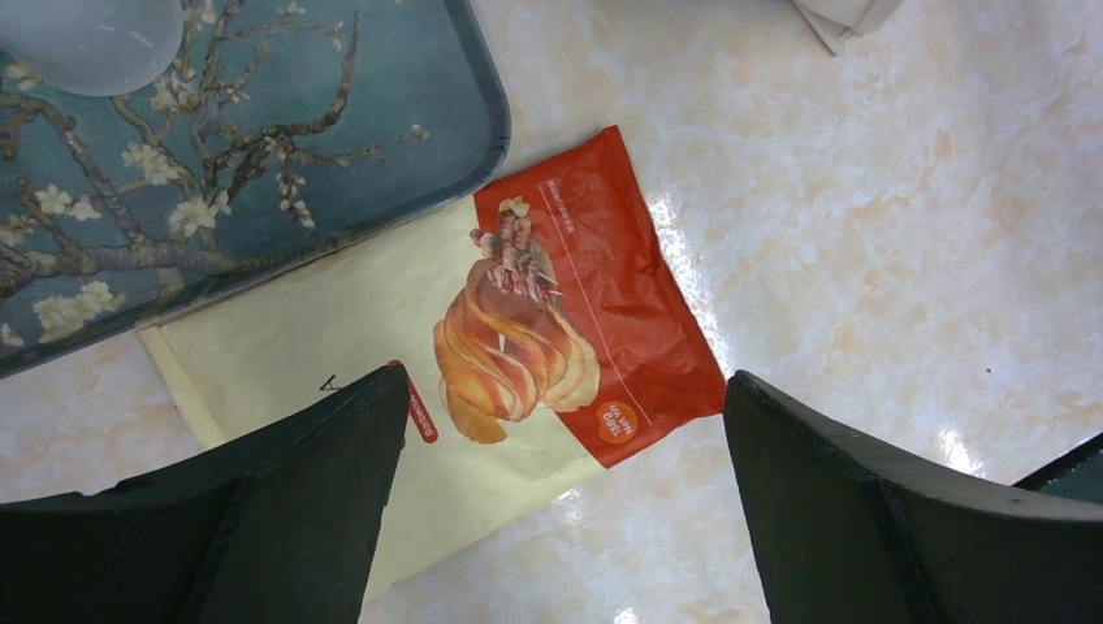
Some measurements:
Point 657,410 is 2.3 centimeters above the work surface.
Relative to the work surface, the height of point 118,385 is 0.0 centimeters.
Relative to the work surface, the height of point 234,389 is 2.0 centimeters.
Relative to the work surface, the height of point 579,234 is 1.9 centimeters.
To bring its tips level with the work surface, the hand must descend 20.6 centimeters.
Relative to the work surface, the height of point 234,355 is 2.1 centimeters.
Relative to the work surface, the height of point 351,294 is 2.3 centimeters.
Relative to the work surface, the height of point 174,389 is 1.6 centimeters.
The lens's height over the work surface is 35.0 centimeters.
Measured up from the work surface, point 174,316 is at 1.5 centimeters.
